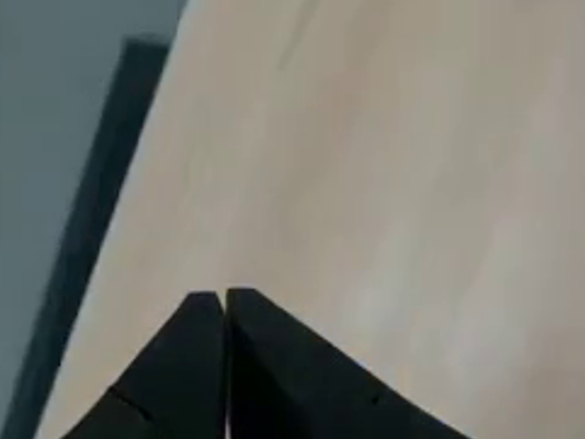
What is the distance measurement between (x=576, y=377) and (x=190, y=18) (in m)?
0.184

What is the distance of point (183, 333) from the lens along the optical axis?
0.294 feet

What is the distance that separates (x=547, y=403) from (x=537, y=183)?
0.066 m

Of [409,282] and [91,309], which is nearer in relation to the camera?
[409,282]

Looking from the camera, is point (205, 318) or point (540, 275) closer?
point (205, 318)

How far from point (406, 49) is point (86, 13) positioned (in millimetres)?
1327

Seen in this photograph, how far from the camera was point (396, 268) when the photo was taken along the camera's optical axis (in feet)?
0.877

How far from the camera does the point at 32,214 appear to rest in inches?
56.96

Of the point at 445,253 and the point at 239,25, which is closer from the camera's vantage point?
the point at 445,253

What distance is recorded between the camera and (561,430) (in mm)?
245

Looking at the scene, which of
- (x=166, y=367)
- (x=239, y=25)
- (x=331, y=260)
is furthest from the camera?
(x=239, y=25)

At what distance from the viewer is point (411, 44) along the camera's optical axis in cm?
27.7

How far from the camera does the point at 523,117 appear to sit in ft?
0.861

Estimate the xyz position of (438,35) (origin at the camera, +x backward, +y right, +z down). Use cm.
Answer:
(-27.5, 4.7, -6.2)

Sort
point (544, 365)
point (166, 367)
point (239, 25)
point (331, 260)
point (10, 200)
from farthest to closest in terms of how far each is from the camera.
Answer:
point (10, 200)
point (239, 25)
point (331, 260)
point (544, 365)
point (166, 367)

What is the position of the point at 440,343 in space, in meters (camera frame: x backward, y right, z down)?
(-0.259, 0.044, 0.038)

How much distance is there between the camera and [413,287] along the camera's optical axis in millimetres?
264

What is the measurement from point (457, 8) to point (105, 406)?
0.234 meters

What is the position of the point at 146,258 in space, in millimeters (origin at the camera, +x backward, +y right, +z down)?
(-297, -56, 15)

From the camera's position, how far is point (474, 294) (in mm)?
259

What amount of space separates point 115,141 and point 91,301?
0.455 meters

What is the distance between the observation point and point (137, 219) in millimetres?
301

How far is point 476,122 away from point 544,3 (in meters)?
0.043
